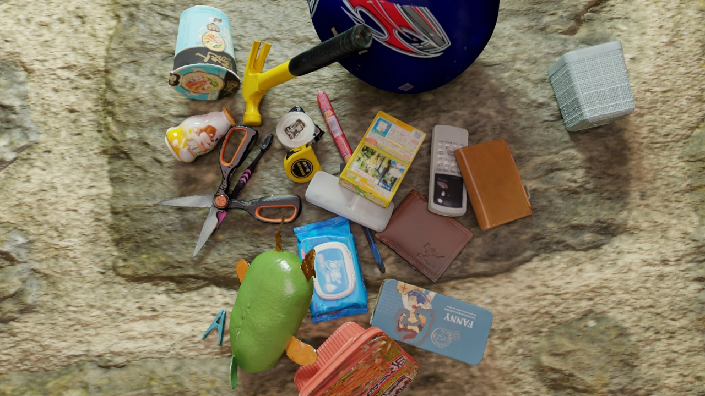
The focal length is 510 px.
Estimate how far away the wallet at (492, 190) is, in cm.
78.6
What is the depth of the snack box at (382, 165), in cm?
79.3
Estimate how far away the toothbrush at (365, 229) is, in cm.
81.0
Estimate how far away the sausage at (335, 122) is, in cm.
82.5
